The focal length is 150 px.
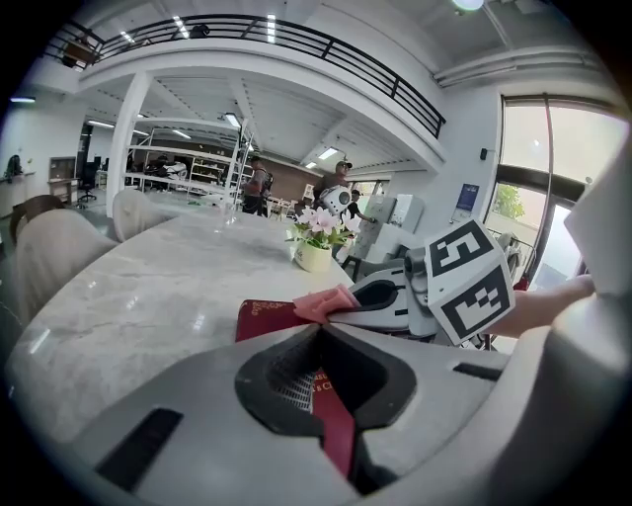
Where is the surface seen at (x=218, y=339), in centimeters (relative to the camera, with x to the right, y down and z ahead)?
(-13.5, 12.3, 16.7)

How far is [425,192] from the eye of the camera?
2.53m

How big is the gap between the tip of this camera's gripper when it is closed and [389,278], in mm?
111

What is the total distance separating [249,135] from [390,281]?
2750 millimetres

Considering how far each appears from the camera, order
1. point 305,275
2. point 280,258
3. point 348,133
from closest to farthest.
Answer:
point 305,275 → point 280,258 → point 348,133

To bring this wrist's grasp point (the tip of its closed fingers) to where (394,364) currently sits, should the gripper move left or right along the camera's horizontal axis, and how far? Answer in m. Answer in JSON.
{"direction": "right", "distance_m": 0.025}

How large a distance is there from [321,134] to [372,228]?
2614 mm

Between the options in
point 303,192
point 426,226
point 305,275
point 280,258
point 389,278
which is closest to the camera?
point 389,278

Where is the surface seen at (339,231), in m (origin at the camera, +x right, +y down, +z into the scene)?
(0.064, -0.055, 0.416)

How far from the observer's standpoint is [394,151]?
9.022 ft

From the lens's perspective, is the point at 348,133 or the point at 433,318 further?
the point at 348,133

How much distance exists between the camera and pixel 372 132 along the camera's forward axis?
2381mm

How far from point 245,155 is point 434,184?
3456 mm

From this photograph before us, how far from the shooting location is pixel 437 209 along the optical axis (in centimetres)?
224.4

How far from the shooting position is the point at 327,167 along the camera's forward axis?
452.1 centimetres

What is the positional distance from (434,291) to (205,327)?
274mm

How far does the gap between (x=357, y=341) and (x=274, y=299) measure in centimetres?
24.2

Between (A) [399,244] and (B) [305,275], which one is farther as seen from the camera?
(A) [399,244]

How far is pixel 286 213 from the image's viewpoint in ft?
15.56

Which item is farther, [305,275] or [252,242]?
[252,242]

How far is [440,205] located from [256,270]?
3156 mm

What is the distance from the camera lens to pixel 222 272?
304mm

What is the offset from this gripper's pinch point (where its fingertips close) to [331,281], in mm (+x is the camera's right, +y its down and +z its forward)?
(36, 38, 335)

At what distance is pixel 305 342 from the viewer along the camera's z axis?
0.09m

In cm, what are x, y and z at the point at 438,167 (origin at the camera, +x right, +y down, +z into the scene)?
(237.5, -162.6, 219.6)

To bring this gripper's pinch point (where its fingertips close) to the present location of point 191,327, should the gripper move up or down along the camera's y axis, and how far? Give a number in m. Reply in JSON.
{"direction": "down", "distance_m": 0.056}

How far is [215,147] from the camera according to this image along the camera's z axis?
4005 mm
